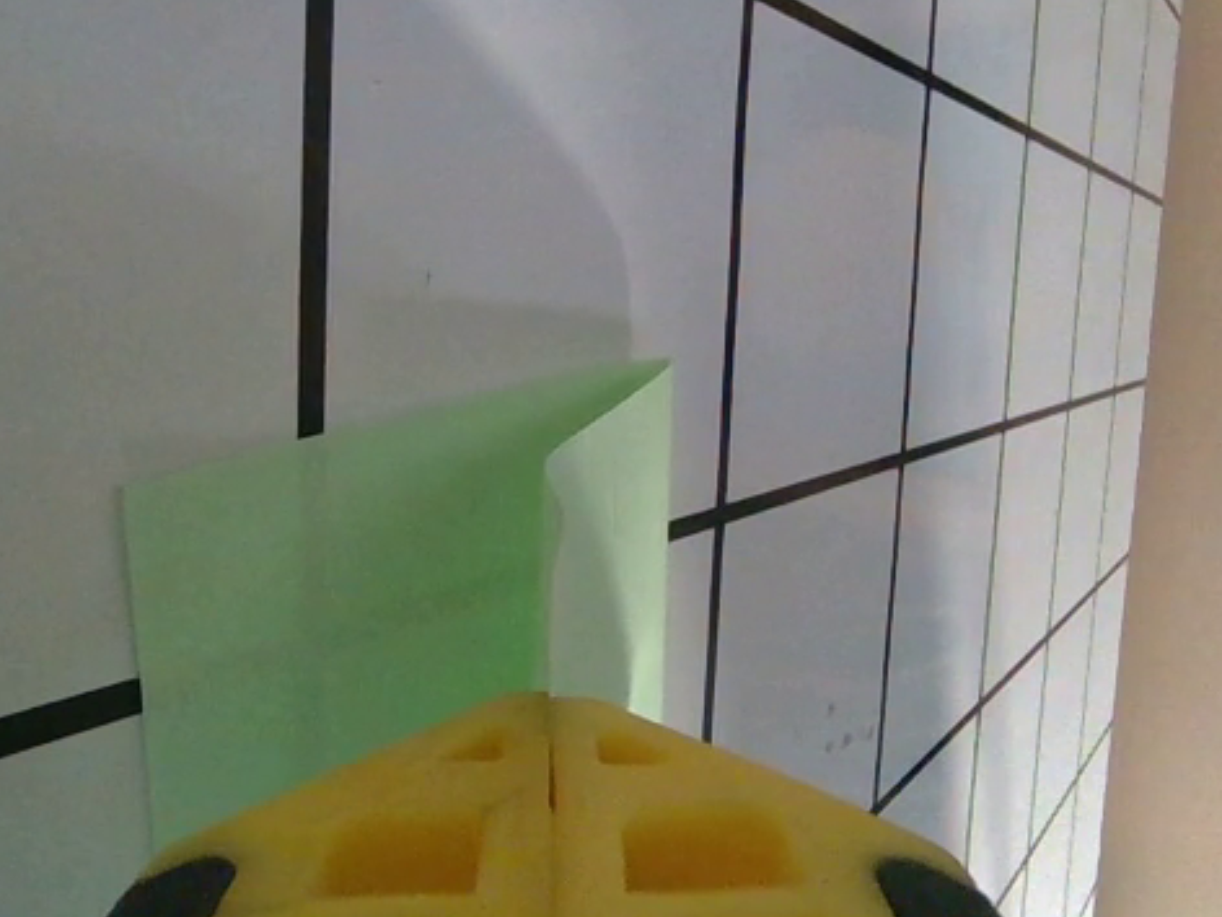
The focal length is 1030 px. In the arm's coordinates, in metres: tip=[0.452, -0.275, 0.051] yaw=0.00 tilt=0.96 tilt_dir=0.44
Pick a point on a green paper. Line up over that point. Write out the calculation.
Green paper: at (353, 584)
Going straight down, the gripper lands at: (268, 652)
Offset right in the image ≈ 0.013 m
Offset up in the image ≈ 0.005 m
Image right, in the arm's axes = (cos(yaw), sin(yaw)) = (cos(0.00), sin(0.00)) = (1.000, 0.000)
Image up, in the arm's axes = (-sin(yaw), cos(yaw)) = (0.000, 1.000)
Move = offset right × image right + offset up × image up = 0.013 × (1.000, 0.000) + 0.005 × (0.000, 1.000) = (0.013, 0.005) m
Target = tip + move = (0.452, -0.275) + (0.013, 0.005) = (0.465, -0.270) m
Length of the move = √(0.013² + 0.005²) = 0.014 m
Lined up before the move (within 0.02 m)? 0.014 < 0.02, so yes
